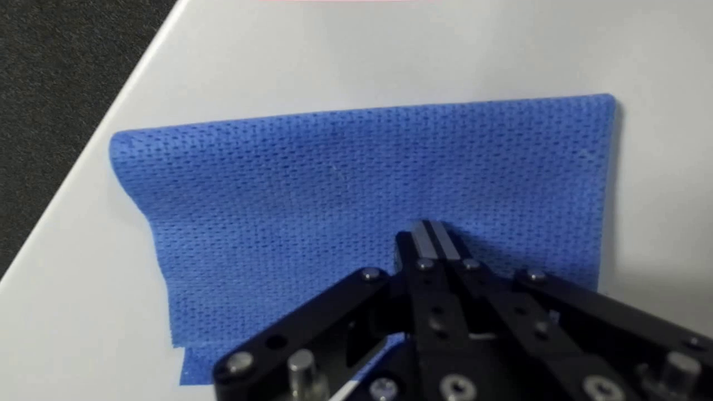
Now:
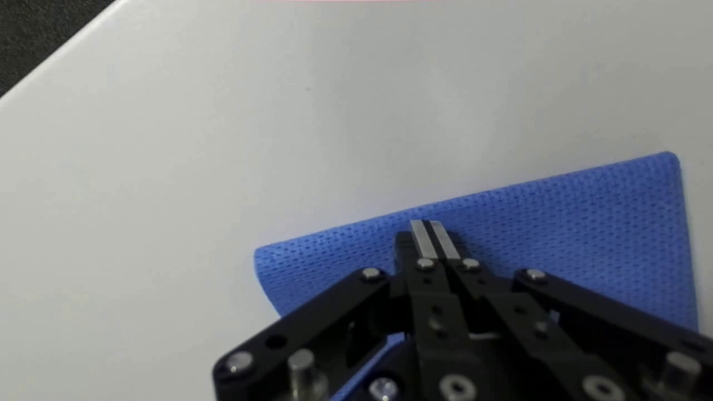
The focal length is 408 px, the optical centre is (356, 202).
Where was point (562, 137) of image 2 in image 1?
out of view
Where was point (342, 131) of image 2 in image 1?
out of view
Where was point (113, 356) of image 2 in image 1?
hidden
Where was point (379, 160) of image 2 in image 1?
out of view
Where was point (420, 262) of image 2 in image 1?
on the gripper
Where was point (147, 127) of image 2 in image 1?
out of view
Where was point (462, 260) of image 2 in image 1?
on the gripper
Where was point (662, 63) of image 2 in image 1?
out of view
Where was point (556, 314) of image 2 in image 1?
on the gripper
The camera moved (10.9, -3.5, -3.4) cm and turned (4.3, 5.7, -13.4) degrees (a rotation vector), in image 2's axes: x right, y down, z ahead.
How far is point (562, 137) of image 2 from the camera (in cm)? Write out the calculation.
In image 1: out of view, so can't triangulate
Depth ≈ 18.3 cm
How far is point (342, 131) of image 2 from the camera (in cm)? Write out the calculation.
In image 1: out of view, so can't triangulate
Depth ≈ 18.5 cm
